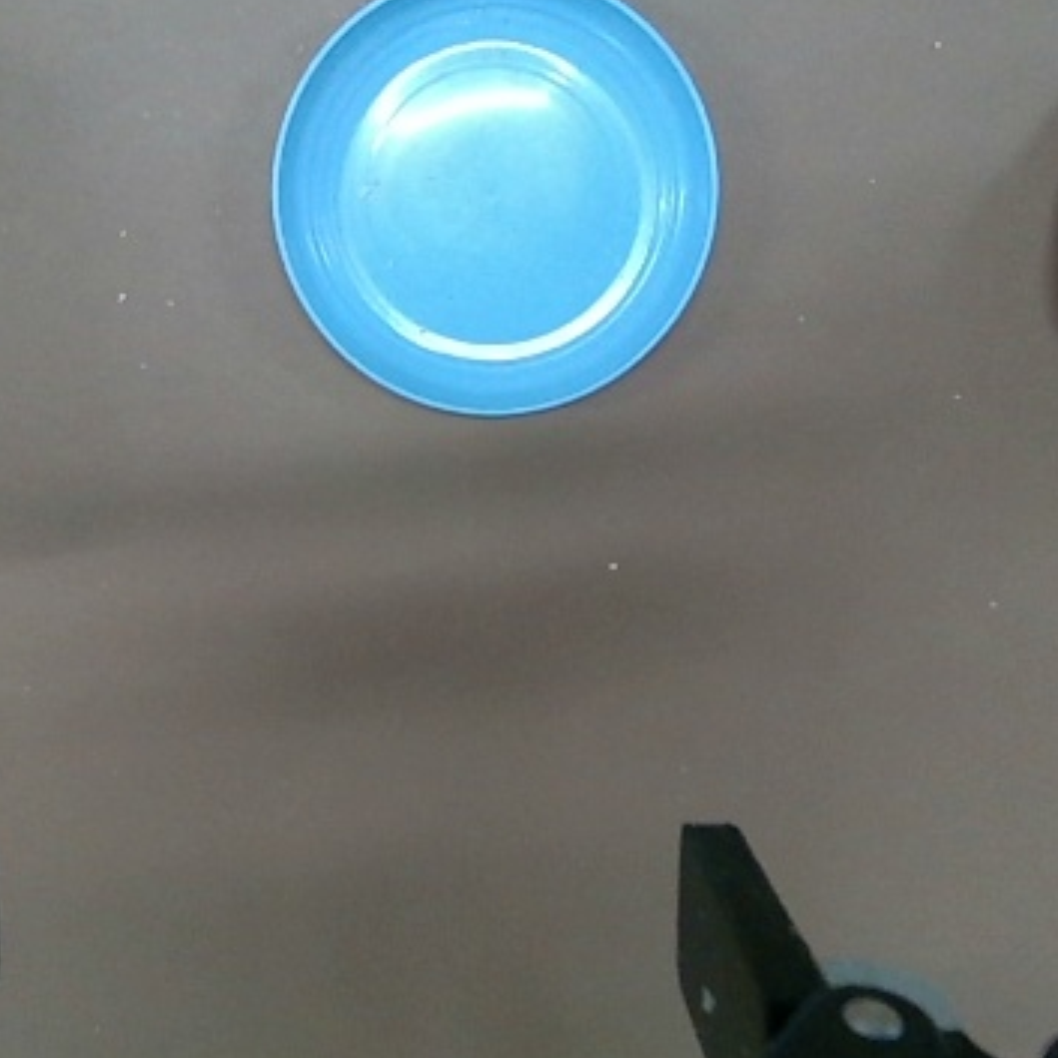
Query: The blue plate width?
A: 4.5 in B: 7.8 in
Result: B: 7.8 in
